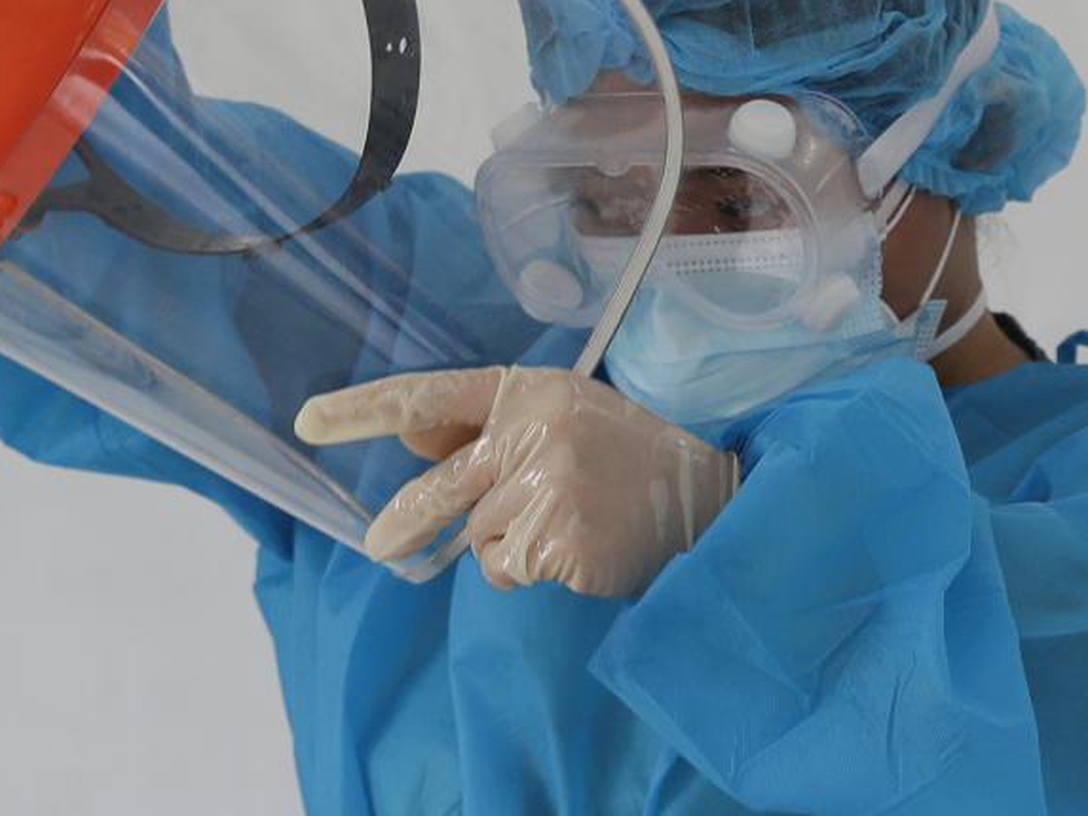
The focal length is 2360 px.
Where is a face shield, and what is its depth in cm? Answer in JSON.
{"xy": [194, 103], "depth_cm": 81.0}
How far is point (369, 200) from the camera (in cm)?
85.8
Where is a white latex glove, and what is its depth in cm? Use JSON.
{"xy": [536, 473], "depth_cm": 82.0}
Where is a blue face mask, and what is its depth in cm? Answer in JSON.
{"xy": [758, 357], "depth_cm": 100.3}
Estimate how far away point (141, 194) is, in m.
0.81
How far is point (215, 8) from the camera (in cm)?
81.4
